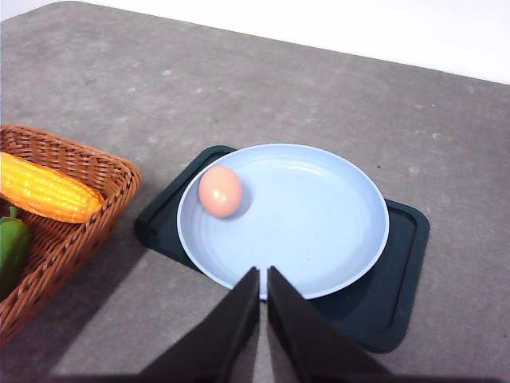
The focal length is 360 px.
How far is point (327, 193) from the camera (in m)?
0.38
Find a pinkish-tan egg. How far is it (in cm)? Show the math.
Pixel: (220, 189)
Opposite edges: (220, 166), (220, 217)
Span in the image = 217 − 166 = 51 px
True span ≈ 5.1 cm
Depth = focal length × true span / span in the image = 360 × 5.1 / 51 = 36.0 cm
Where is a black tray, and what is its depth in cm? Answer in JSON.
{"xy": [370, 310], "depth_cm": 30.1}
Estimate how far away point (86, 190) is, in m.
0.34
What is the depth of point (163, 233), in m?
0.35
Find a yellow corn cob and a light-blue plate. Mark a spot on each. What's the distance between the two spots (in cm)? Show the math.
Yellow corn cob: at (45, 191), depth ≈ 33.3 cm
Light-blue plate: at (311, 219), depth ≈ 36.4 cm
Gap across the image ≈ 25.1 cm
Depth gap = 36.4 − 33.3 = 3.1 cm
Distance = √(gap across the image² + depth gap²) = √(25.1² + 3.1²) = 25.3 cm
